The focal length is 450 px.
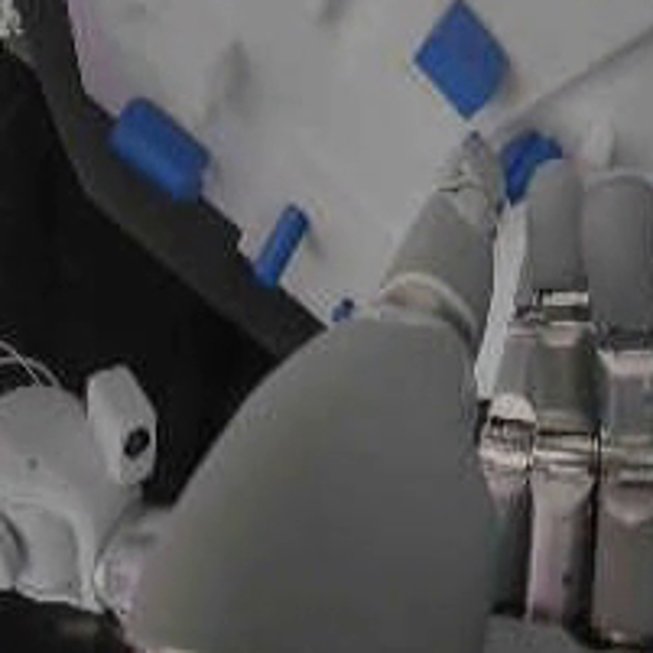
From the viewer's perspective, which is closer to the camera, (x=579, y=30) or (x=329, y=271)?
(x=579, y=30)

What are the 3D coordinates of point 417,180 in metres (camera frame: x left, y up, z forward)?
(-0.038, 0.051, 0.183)

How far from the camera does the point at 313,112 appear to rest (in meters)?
0.19

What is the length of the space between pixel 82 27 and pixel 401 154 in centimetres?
22.2

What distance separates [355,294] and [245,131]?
0.11 m

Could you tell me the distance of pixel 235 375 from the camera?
0.79 m

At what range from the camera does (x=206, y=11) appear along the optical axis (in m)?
0.18

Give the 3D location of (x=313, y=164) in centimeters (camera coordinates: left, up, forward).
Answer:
(0.8, 6.6, 21.9)

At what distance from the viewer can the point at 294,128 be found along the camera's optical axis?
0.21 metres

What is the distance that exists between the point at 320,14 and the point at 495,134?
70mm

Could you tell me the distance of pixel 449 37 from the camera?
0.10m

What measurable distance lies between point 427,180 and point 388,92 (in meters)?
0.04

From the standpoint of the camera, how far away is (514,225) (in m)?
0.16

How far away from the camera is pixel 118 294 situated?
2.373ft

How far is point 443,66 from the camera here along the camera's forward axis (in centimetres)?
10.3

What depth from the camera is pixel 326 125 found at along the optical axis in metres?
0.19

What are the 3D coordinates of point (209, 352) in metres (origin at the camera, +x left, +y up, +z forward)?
(0.207, -0.035, 0.771)

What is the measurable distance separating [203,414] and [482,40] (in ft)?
2.42

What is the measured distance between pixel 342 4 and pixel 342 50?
17mm
